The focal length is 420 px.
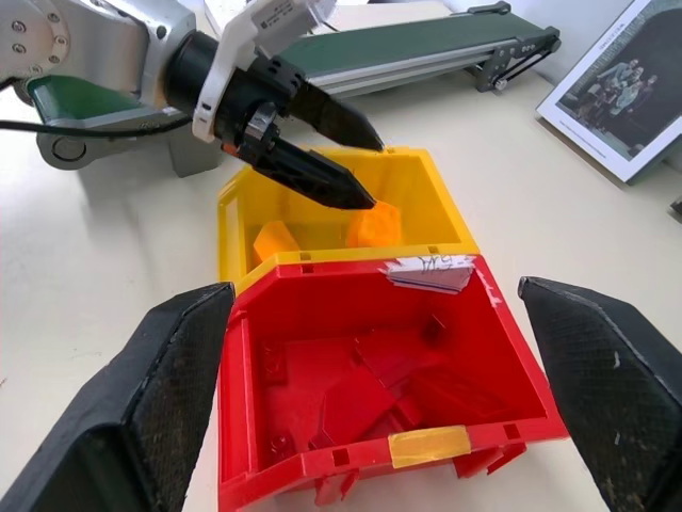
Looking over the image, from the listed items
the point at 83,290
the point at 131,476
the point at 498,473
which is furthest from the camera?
the point at 83,290

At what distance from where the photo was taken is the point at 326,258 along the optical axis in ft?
0.82

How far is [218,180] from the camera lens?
0.41 metres

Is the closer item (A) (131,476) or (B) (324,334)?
(A) (131,476)

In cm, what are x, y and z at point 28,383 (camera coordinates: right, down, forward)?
(-19.4, 8.1, 26.2)

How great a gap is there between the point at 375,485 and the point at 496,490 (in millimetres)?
76

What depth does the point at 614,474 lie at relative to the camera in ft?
0.23

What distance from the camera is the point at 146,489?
62mm

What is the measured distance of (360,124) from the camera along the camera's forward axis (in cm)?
29.7

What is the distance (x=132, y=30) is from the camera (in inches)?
8.80

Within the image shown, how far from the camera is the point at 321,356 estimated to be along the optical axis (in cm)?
29.1

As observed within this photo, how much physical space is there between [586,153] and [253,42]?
52.1cm

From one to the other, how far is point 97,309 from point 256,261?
0.390 feet

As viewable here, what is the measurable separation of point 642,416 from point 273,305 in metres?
0.21

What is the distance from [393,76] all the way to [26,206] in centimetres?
39.9

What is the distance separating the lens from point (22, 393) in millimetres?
258

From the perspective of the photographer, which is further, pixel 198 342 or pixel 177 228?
pixel 177 228

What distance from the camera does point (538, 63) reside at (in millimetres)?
700

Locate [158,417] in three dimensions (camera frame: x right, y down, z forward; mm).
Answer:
(-27, 25, 64)

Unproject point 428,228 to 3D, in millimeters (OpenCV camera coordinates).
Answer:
(71, -20, 323)

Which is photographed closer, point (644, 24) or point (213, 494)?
point (213, 494)

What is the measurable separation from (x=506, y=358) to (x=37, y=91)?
40.7 centimetres

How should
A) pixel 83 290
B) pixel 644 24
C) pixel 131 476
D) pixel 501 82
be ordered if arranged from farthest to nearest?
pixel 501 82 > pixel 644 24 > pixel 83 290 > pixel 131 476
